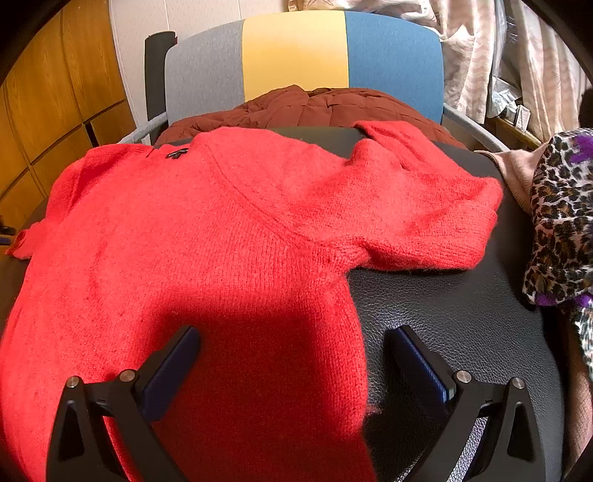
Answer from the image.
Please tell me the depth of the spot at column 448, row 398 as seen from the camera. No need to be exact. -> 0.05 meters
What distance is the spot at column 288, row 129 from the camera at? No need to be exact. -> 0.30 meters
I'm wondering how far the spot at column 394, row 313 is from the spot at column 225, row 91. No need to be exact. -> 0.91 meters
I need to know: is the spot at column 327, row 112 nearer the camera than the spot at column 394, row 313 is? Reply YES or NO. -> NO
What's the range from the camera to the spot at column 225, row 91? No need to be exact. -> 0.65 meters
